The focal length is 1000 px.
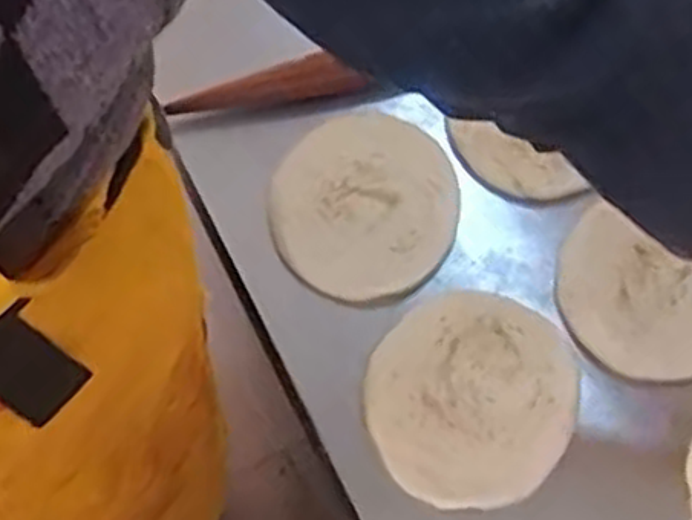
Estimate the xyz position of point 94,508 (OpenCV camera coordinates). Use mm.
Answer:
(-137, 135, 555)

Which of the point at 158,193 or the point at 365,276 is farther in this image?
the point at 365,276

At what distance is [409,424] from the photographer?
0.611 meters

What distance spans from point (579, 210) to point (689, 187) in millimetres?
230

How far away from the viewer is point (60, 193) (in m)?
0.370

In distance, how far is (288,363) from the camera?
636 millimetres

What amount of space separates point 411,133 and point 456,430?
0.677 feet

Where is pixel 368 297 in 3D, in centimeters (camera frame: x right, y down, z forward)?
(1.5, 2.4, 64.9)

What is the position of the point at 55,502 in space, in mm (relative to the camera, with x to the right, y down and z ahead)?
(-147, 122, 516)

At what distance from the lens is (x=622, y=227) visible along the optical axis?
25.87 inches

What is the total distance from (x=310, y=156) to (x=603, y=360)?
0.234m

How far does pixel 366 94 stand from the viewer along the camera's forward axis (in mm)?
651

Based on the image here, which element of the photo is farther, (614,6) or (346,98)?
(346,98)

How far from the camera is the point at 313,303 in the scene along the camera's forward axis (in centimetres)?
65.1

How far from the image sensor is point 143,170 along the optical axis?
48.2cm

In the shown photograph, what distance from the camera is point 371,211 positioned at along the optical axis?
2.191ft

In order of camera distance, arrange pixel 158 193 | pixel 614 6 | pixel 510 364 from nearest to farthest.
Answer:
1. pixel 614 6
2. pixel 158 193
3. pixel 510 364

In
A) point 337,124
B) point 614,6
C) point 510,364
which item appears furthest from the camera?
point 337,124

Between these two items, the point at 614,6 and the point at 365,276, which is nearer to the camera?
the point at 614,6

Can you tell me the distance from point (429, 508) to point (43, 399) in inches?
10.05

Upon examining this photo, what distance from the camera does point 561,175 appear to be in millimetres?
671

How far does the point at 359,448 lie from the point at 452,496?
63 mm

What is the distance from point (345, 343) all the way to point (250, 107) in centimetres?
17.7
